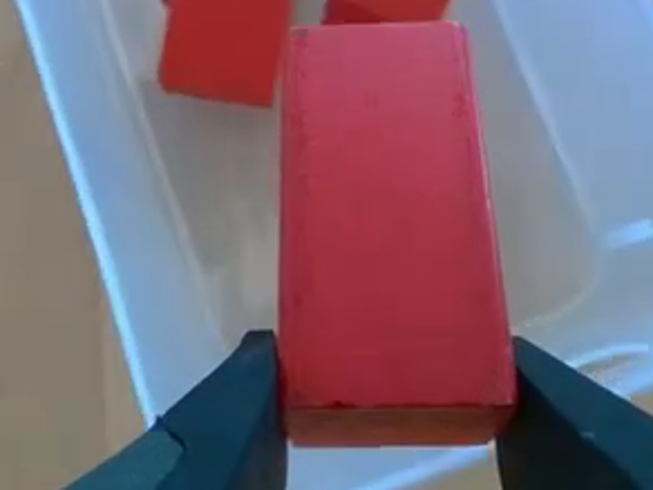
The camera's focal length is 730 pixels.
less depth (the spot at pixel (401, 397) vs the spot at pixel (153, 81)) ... spot at pixel (401, 397)
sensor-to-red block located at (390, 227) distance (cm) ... 10.0
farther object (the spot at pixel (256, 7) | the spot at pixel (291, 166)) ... spot at pixel (256, 7)
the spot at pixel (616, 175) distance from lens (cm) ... 22.5
